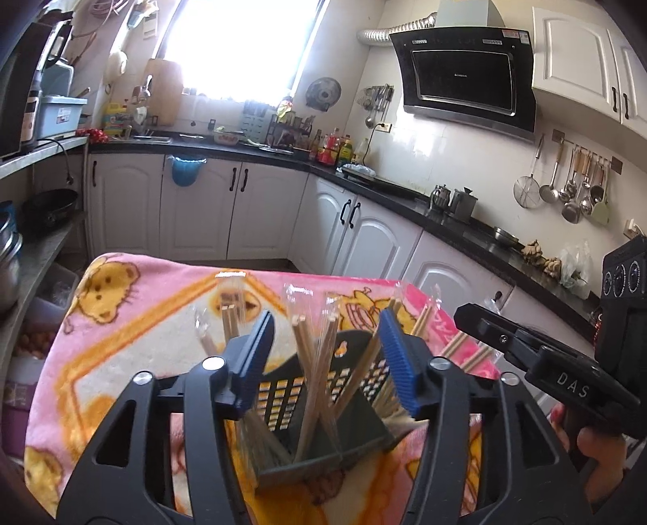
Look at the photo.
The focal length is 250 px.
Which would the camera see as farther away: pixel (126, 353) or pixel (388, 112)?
Pixel (388, 112).
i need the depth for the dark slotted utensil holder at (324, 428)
15.7 cm.
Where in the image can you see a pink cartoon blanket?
(134, 323)
